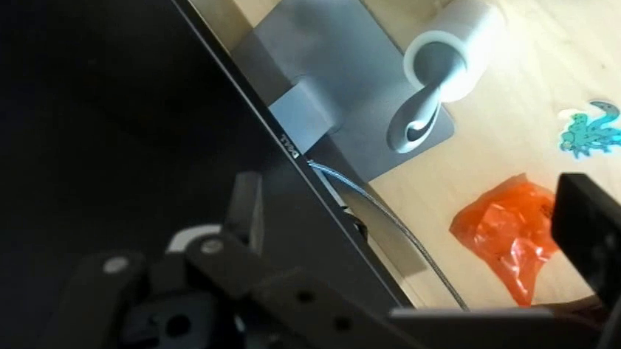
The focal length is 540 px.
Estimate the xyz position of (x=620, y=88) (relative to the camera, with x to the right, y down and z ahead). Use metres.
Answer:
(0.291, -0.081, 0.505)

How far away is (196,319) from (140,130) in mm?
322

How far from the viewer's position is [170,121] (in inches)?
17.02

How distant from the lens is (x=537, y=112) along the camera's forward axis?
1.828ft

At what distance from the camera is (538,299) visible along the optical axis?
67.4 cm

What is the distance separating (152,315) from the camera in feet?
0.364

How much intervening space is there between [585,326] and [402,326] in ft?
0.104

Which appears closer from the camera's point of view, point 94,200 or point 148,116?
point 94,200

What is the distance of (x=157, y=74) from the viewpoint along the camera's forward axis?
1.440ft

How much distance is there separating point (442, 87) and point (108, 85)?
0.264m

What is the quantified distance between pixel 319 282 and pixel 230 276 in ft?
0.064

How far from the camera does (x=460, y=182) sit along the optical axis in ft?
2.123

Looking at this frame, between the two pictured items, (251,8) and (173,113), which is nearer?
(173,113)

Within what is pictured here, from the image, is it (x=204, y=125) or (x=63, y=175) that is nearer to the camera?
(x=63, y=175)

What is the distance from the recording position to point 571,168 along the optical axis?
57.2 centimetres

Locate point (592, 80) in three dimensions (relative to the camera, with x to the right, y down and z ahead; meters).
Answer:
(0.269, -0.091, 0.513)

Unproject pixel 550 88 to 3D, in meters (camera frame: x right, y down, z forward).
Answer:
(0.239, -0.087, 0.537)

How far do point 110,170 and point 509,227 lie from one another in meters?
0.427

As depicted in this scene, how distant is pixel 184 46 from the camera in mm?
467

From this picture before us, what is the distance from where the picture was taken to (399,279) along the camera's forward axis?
0.781 metres

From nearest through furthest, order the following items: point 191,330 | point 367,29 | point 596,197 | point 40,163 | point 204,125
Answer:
point 191,330
point 596,197
point 40,163
point 204,125
point 367,29

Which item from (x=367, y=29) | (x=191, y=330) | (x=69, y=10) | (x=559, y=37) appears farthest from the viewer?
(x=367, y=29)
